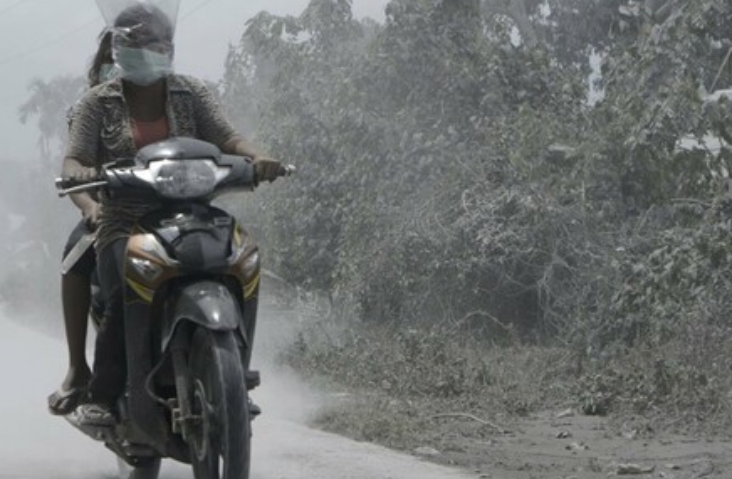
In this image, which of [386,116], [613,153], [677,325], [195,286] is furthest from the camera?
[386,116]

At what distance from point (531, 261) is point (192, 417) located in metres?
13.2

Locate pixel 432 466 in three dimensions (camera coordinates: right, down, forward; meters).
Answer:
(0.33, 1.12, 13.38)

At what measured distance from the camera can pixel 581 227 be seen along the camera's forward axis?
76.7 feet

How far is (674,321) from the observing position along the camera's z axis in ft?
63.3

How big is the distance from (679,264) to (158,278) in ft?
33.1

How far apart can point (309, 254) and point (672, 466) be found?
14948 mm

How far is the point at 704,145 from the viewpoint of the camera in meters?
23.4

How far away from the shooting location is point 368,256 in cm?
2485

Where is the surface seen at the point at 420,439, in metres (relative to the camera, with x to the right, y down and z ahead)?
(0.30, 1.10, 14.96)

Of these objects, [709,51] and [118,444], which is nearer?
[118,444]

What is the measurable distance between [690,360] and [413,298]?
685 cm

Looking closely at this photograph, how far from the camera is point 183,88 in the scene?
39.0ft

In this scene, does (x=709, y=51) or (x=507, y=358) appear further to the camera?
(x=709, y=51)

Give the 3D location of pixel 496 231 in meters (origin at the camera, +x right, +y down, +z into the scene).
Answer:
(1.12, -0.07, 23.34)

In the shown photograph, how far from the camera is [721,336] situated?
17.9 m

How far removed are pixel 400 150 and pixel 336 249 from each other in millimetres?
1200

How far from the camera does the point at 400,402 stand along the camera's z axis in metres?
17.8

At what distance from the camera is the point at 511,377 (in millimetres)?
19375

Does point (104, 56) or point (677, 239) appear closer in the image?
point (104, 56)

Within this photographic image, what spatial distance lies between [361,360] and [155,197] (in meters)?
9.93

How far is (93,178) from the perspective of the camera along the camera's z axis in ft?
35.6

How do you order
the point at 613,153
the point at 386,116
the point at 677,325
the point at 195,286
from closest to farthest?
the point at 195,286, the point at 677,325, the point at 613,153, the point at 386,116
